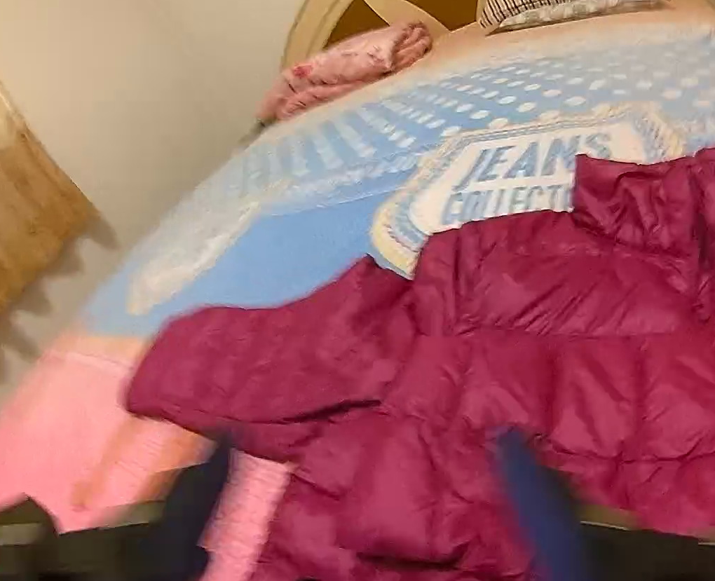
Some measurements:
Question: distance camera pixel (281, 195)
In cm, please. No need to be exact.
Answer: 71 cm

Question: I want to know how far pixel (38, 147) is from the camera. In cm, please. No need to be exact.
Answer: 140 cm

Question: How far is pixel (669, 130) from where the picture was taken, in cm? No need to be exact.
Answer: 35 cm

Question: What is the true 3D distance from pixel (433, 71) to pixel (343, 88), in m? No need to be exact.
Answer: 0.35 m

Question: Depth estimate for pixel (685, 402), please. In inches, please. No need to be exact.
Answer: 6 in

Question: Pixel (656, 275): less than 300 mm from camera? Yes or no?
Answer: yes

